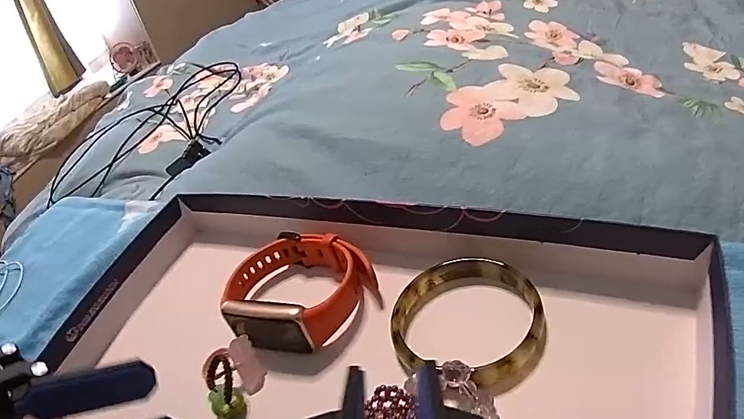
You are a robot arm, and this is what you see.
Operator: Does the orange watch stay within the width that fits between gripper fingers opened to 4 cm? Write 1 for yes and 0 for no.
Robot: 0
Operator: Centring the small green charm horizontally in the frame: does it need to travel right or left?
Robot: Right
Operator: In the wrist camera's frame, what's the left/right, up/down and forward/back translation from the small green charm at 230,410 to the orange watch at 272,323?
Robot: 1.8 cm to the right, 3.6 cm up, 0.7 cm forward
